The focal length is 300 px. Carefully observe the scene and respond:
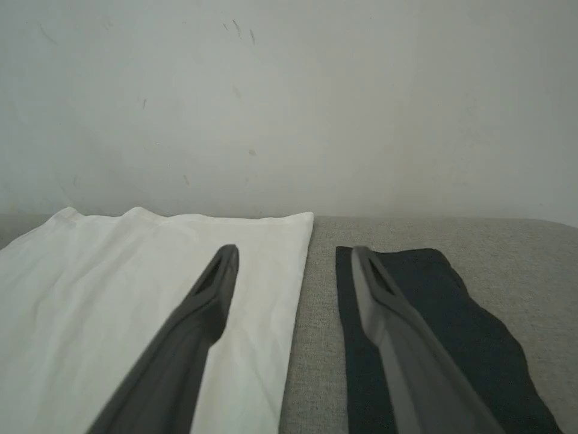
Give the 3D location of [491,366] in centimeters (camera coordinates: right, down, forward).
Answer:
(12.4, 9.2, 17.7)

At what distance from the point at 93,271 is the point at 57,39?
13.75 inches

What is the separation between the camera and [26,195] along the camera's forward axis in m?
0.589

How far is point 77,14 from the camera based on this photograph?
0.383 meters

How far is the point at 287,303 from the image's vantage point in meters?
0.237

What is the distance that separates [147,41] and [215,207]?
260 millimetres

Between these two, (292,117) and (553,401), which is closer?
(553,401)

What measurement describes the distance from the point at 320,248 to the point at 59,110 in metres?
0.472

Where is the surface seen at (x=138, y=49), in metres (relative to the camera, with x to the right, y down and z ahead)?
(-0.202, -0.225, 0.396)

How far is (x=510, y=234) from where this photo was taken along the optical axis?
0.313 metres

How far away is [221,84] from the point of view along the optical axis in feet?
1.329

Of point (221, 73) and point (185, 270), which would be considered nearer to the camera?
point (185, 270)

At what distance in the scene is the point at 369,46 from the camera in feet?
1.151

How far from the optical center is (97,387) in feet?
0.616

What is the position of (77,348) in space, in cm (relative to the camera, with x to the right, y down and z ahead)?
(-15.2, 9.4, 21.2)

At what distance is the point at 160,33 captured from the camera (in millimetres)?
381

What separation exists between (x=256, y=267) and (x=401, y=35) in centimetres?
31.0

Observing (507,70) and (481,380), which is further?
(507,70)

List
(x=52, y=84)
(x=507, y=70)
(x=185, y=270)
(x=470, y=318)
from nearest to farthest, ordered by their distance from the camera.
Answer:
(x=470, y=318) < (x=185, y=270) < (x=507, y=70) < (x=52, y=84)

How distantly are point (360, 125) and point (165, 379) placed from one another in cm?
39.8

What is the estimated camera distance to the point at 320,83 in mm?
383

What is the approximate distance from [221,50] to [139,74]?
5.04 inches

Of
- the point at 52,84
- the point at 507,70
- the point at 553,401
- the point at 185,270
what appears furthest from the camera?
the point at 52,84
